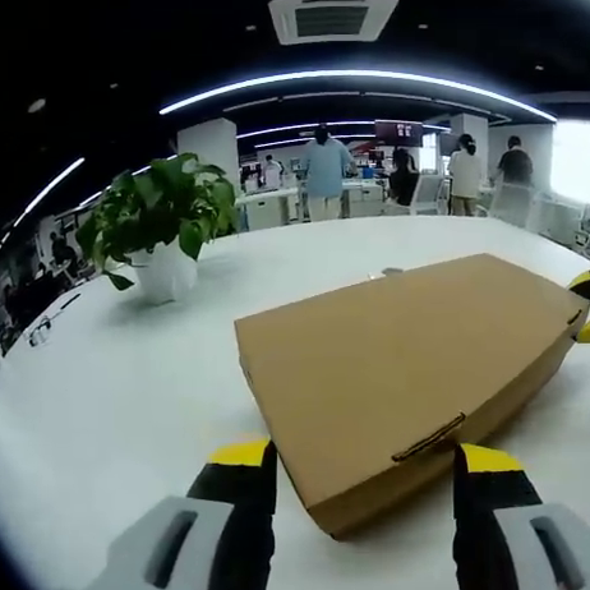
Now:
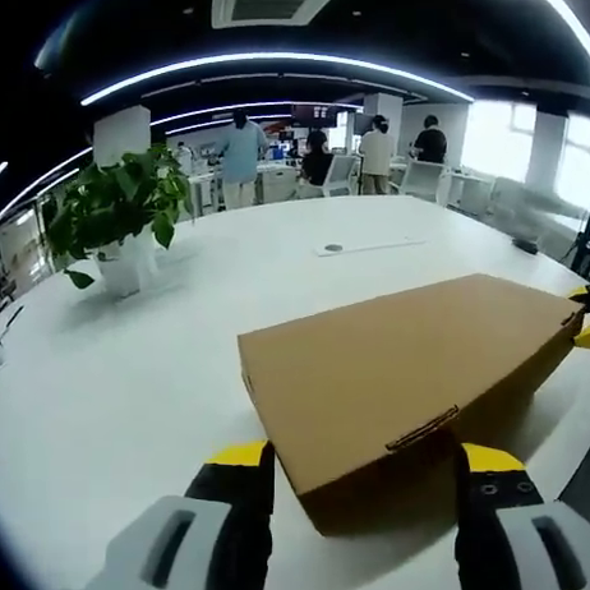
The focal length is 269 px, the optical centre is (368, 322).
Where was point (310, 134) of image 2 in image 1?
[395, 153]
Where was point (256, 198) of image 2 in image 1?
[342, 214]
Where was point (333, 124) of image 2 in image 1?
[419, 144]
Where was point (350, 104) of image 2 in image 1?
[437, 125]
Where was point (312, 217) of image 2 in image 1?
[380, 235]
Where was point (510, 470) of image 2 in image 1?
on the gripper
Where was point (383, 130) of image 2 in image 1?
[471, 152]
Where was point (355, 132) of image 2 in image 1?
[443, 152]
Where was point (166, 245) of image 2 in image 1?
[194, 256]
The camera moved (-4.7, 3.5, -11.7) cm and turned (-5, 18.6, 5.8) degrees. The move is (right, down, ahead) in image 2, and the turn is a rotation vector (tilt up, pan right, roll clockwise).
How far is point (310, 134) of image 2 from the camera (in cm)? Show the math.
In image 1: (395, 153)
Lens distortion: too large to triangulate
Depth by eye ≈ 226.9 cm
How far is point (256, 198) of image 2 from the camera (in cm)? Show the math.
In image 1: (342, 214)
Lens distortion: too large to triangulate
Depth by eye ≈ 259.1 cm
